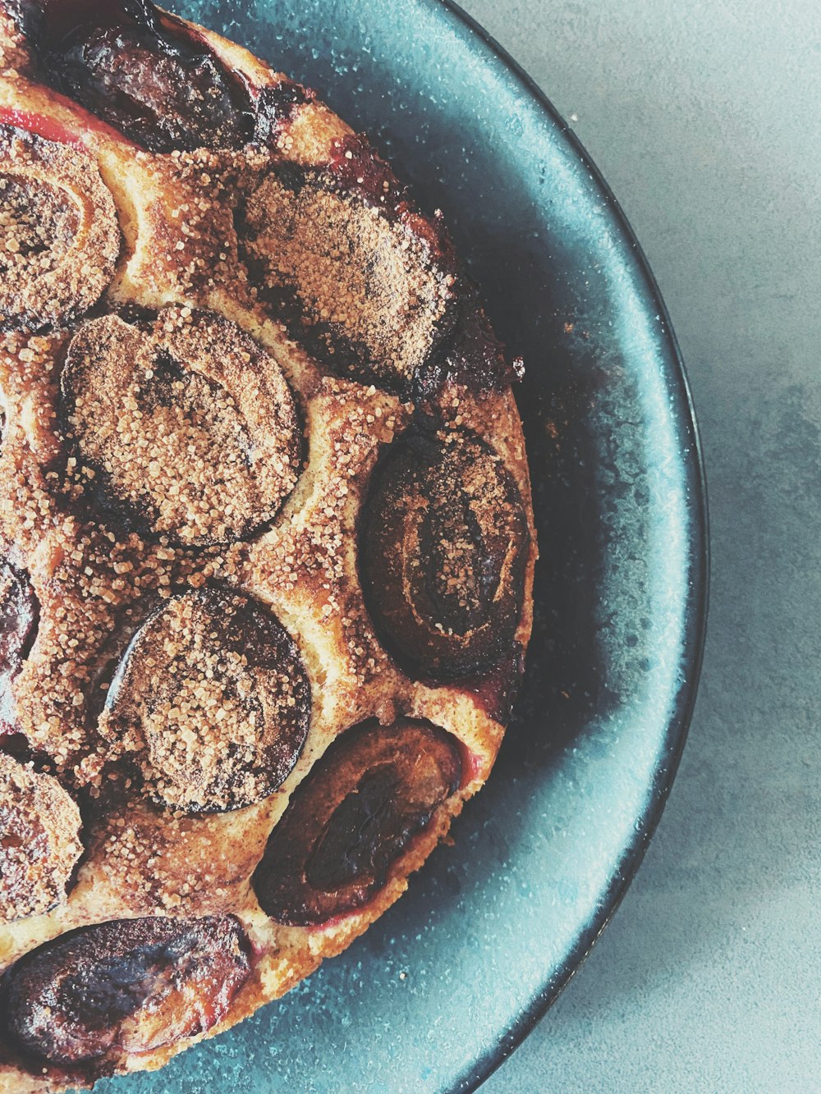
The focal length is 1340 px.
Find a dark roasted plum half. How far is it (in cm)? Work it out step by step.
Location: (445, 554)
Edge pixels: (440, 431), (449, 679)
Size in the image = √((449 − 440)² + (679 − 431)²) = 248 px
Actual size ≈ 4.7 cm
Distance from the camera = focal length × actual size ÷ size in the image = 1340 × 4.7 ÷ 248 = 25.4 cm
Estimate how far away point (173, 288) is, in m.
0.235
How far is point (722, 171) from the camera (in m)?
0.312
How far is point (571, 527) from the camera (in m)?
0.280
